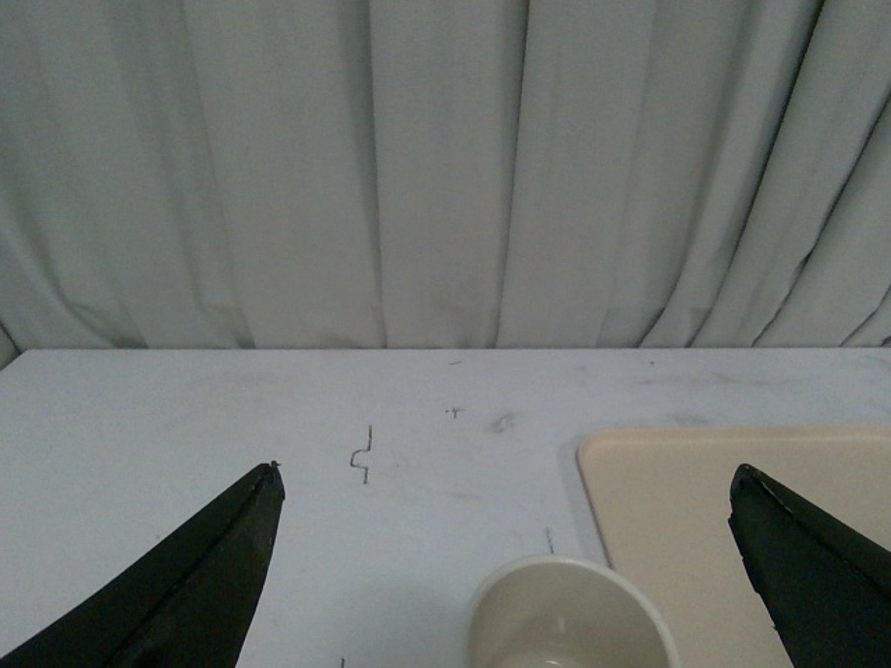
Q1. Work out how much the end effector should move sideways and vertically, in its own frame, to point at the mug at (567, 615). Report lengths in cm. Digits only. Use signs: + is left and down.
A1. -5.8, 21.0

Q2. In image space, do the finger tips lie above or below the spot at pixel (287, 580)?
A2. above

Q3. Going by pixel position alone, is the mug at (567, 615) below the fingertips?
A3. yes

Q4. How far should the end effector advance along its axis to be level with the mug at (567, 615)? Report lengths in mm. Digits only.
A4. 109

